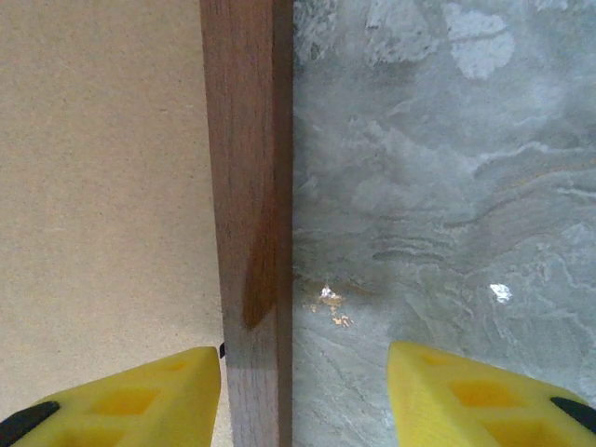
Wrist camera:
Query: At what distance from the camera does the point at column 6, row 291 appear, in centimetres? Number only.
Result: 12.8
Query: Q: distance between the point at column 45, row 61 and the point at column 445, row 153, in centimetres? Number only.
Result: 10.6
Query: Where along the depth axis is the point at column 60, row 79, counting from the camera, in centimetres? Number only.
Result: 9.7
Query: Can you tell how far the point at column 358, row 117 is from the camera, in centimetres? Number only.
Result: 8.5
